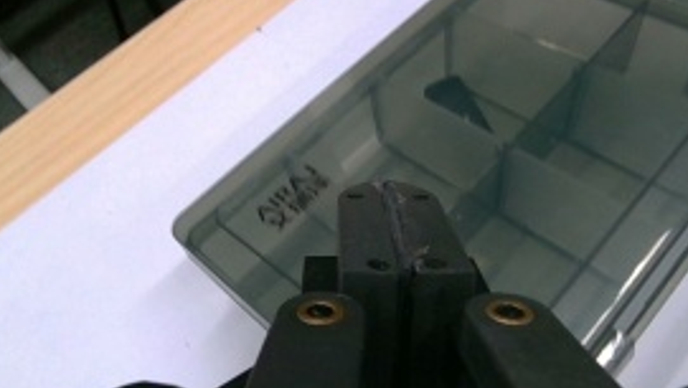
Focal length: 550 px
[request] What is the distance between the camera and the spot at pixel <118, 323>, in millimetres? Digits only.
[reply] 225
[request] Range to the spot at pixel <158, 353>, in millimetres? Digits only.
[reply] 214
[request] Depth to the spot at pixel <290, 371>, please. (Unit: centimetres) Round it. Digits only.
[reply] 6
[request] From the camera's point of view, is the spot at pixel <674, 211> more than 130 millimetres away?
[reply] Yes.
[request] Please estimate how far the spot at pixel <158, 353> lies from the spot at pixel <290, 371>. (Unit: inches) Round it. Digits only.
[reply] 7
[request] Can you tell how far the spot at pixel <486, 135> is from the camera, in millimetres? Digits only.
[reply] 193
